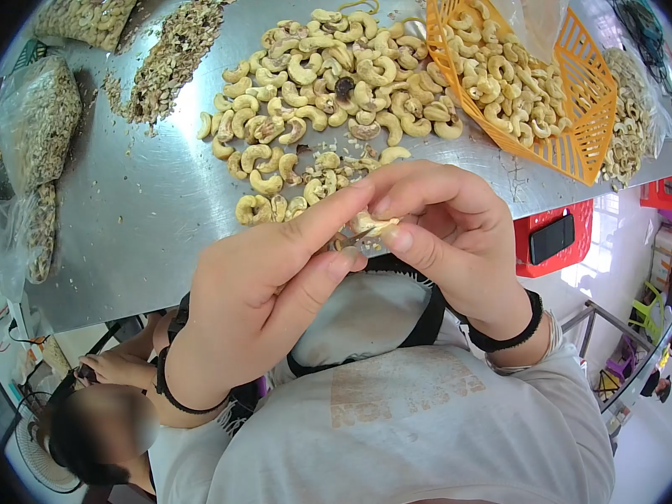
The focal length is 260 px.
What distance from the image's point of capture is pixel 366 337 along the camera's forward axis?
259 millimetres

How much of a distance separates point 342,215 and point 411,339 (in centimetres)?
20.1

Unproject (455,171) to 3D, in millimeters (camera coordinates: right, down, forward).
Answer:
(53, -36, 103)

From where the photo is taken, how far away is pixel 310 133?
0.197m

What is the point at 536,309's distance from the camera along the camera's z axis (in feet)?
0.550

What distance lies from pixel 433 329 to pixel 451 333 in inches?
1.12

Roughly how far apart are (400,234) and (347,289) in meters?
0.215

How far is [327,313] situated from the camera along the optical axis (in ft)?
0.949

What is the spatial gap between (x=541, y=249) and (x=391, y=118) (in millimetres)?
494

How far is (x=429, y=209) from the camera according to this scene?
0.143m

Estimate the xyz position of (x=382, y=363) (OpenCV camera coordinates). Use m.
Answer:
(0.039, 0.095, 0.204)

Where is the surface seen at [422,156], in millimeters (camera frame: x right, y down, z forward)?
(72, -81, 201)

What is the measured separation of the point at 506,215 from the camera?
0.365 feet

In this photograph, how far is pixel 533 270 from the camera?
0.471m

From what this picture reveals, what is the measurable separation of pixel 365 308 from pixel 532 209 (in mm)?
219

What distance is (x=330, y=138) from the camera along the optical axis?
198mm

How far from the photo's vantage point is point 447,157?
0.201 m
